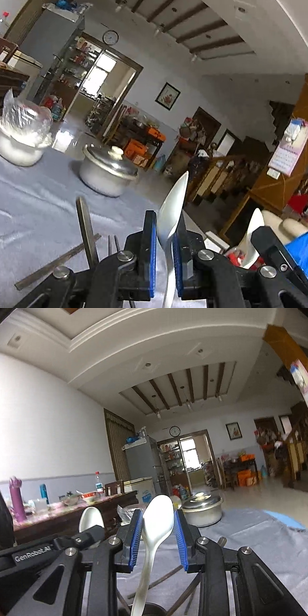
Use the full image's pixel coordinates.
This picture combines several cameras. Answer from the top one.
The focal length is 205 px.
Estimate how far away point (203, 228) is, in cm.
272.2
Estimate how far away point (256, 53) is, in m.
2.625
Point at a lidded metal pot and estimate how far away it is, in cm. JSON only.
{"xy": [107, 171], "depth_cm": 59.9}
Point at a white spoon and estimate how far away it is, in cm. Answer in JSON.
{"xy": [173, 205], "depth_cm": 11.4}
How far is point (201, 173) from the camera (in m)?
3.462
